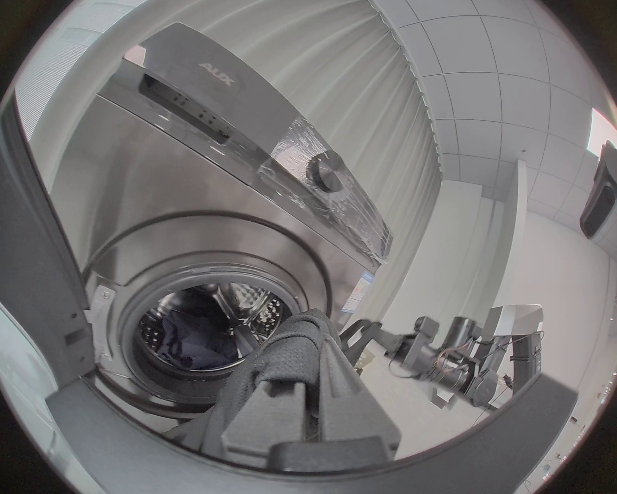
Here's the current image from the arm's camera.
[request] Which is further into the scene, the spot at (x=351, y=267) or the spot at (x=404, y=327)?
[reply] The spot at (x=404, y=327).
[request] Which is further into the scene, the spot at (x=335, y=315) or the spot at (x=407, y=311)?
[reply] The spot at (x=407, y=311).
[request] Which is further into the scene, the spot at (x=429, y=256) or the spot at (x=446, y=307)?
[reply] The spot at (x=429, y=256).
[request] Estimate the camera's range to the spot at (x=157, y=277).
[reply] About 0.15 metres.
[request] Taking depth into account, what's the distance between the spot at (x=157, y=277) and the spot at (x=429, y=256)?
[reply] About 2.79 metres.
